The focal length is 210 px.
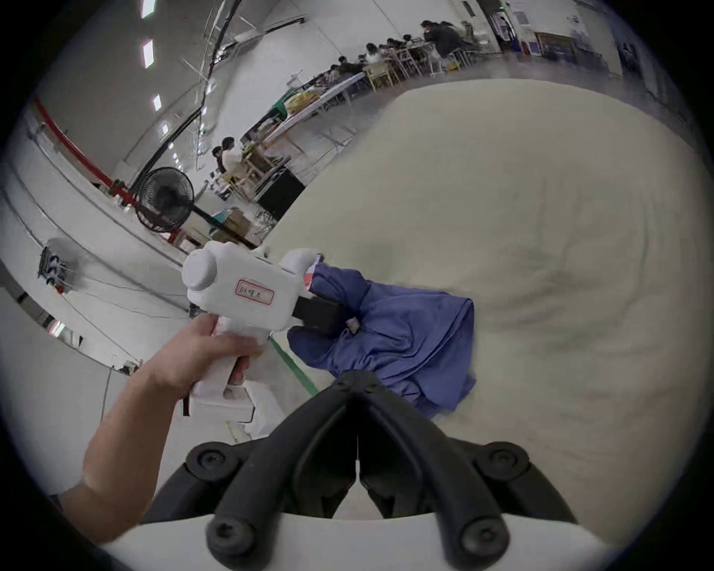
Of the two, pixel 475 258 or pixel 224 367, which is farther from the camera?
pixel 475 258

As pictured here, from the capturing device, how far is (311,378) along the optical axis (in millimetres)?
361

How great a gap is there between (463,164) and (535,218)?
0.222 meters

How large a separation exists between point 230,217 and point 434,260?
2777 mm

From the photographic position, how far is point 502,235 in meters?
0.285

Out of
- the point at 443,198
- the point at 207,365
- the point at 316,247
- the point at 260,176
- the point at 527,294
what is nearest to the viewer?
the point at 207,365

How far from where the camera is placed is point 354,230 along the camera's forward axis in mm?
488

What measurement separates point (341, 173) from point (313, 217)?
21.6cm

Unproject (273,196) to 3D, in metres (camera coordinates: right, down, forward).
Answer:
(-0.660, -0.711, 1.499)

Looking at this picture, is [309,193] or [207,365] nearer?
[207,365]

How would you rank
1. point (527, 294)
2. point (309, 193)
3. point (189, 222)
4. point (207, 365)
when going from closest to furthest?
point (207, 365) < point (527, 294) < point (309, 193) < point (189, 222)

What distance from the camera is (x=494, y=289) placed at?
260mm

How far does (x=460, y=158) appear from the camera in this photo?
0.414m

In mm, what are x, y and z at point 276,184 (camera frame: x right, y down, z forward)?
(-633, -799, 1478)

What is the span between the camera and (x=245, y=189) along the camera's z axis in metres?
3.176

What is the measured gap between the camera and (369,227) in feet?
1.527

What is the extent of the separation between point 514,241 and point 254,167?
153.63 inches

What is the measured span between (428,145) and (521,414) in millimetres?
651

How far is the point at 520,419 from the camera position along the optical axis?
0.170m

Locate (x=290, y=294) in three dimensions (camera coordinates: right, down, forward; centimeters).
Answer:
(-6.1, 0.8, 18.7)

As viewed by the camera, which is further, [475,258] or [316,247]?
[316,247]

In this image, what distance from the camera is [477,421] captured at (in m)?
0.197

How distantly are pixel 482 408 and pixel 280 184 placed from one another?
1.777 m
